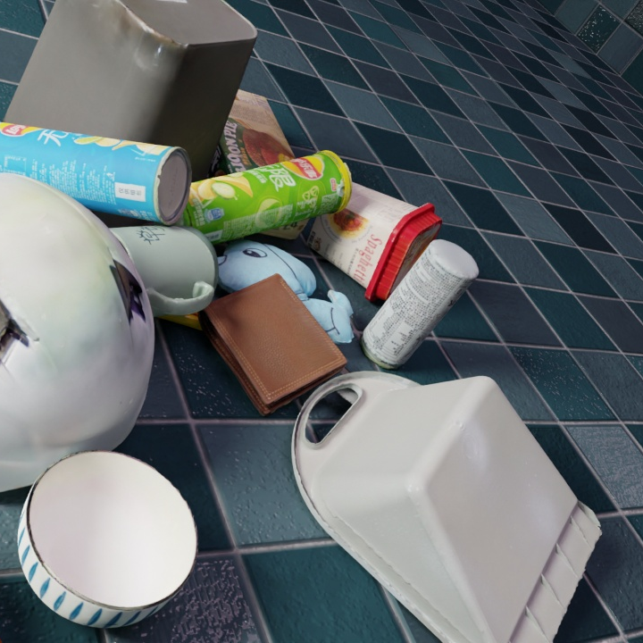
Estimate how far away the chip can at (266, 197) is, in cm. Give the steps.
Opposite edges: (180, 221), (351, 178)
True size parallel to the image plane ~ 18.8 cm
Size in pixels = sqrt((351 - 180)**2 + (221 - 178)**2) = 176 px
Focal length ~ 820 px
Distance = focal length * true size / size in pixels = 820 * 18.8 / 176 = 87.6 cm
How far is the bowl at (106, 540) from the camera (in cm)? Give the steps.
Opposite edges: (16, 540), (197, 539)
True size parallel to the image plane ~ 12.0 cm
Size in pixels = sqrt((197 - 16)**2 + (540 - 539)**2) = 181 px
Distance = focal length * true size / size in pixels = 820 * 12.0 / 181 = 54.4 cm
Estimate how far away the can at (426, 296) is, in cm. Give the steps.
Opposite edges: (463, 249), (372, 362)
True size parallel to the image plane ~ 15.4 cm
Size in pixels = sqrt((463 - 372)**2 + (362 - 249)**2) = 145 px
Distance = focal length * true size / size in pixels = 820 * 15.4 / 145 = 87.1 cm
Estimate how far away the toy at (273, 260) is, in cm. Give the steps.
Opposite edges: (218, 257), (352, 320)
True size parallel to the image plane ~ 15.7 cm
Size in pixels = sqrt((352 - 218)**2 + (320 - 257)**2) = 148 px
Distance = focal length * true size / size in pixels = 820 * 15.7 / 148 = 87.0 cm
